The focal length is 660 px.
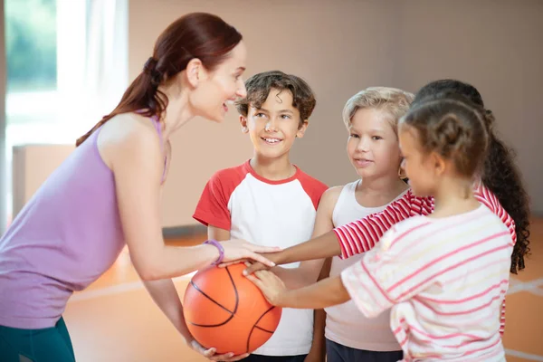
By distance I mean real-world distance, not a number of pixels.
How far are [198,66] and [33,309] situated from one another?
0.88 meters

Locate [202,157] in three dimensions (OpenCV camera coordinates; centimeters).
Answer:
(-75, -25, 716)

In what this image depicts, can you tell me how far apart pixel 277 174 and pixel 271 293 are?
0.73 metres

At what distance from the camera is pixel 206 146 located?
717cm

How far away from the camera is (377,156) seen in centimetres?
254

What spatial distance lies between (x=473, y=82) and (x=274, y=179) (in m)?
6.72

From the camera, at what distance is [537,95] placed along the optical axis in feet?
29.8

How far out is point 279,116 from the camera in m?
2.80

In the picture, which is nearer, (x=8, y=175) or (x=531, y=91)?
(x=8, y=175)

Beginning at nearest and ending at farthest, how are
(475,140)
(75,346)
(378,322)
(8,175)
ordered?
(475,140) < (378,322) < (75,346) < (8,175)

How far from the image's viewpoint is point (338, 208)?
8.60ft

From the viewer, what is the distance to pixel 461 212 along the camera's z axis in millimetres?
1854

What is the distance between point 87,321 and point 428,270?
341cm

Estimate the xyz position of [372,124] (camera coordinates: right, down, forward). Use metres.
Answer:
(0.39, -0.22, 2.56)

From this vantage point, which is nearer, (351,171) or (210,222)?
(210,222)

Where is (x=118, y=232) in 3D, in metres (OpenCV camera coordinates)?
(-0.46, 0.15, 1.99)

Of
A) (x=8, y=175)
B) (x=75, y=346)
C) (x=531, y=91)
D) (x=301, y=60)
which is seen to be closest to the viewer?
(x=75, y=346)

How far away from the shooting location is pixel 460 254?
1794mm

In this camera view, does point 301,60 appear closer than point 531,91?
Yes

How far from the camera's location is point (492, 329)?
6.16ft

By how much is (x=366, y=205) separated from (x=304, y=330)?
575 millimetres

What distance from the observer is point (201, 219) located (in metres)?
2.70

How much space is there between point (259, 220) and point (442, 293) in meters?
1.04
